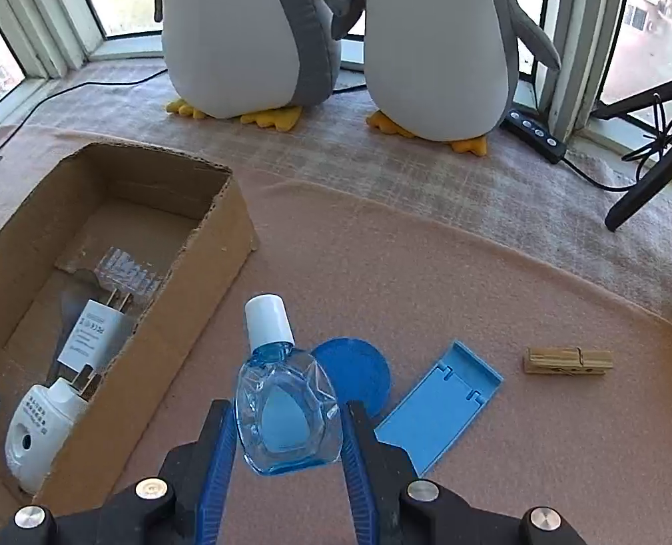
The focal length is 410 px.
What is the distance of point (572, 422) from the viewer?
0.644ft

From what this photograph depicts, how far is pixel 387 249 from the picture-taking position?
0.27 m

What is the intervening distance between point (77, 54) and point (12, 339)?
1.736ft

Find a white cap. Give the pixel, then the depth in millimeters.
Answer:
[268, 322], 122 millimeters

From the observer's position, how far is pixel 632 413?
19.4 centimetres

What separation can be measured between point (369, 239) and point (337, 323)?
66 mm

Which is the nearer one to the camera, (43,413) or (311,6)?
(43,413)

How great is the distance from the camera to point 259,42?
0.976 feet

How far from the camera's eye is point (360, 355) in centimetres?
21.6

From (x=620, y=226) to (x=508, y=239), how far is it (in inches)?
4.38

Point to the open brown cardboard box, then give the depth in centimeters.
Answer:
(178, 277), 19.8 centimeters

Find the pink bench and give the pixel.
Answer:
(518, 510)

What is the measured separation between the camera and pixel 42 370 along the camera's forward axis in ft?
0.75

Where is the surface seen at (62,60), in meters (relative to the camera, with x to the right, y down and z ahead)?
(-0.442, -0.374, 0.513)

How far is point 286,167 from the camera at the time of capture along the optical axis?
1.064 feet

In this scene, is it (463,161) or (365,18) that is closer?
(365,18)

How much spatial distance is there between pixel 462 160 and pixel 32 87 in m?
0.67

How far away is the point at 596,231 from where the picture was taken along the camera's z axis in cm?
27.0

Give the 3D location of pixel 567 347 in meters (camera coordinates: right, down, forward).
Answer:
(0.144, 0.043, 0.222)

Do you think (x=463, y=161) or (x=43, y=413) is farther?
(x=463, y=161)
